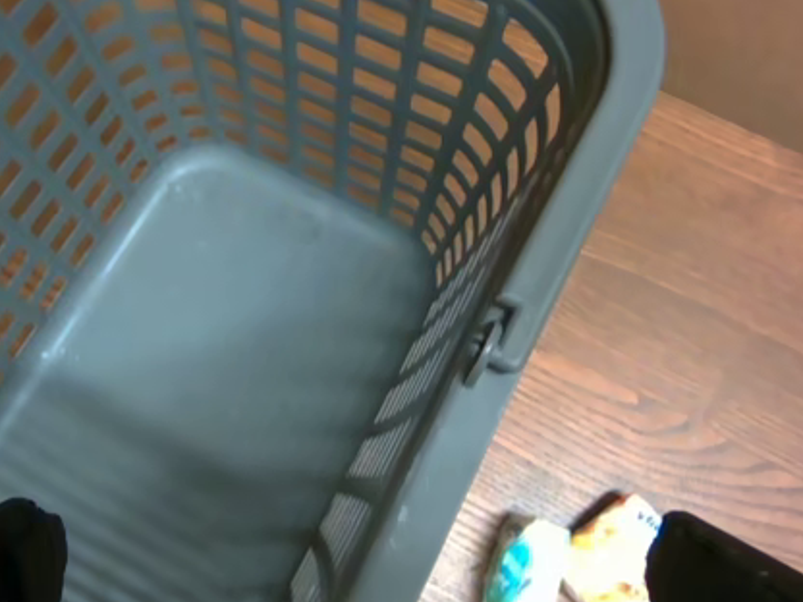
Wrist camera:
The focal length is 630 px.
[INFO] the grey basket at pixel <213, 354> sideways distance from gripper (metres; use signs: + is right): -0.10
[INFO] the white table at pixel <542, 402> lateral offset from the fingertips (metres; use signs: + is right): no white table in this image
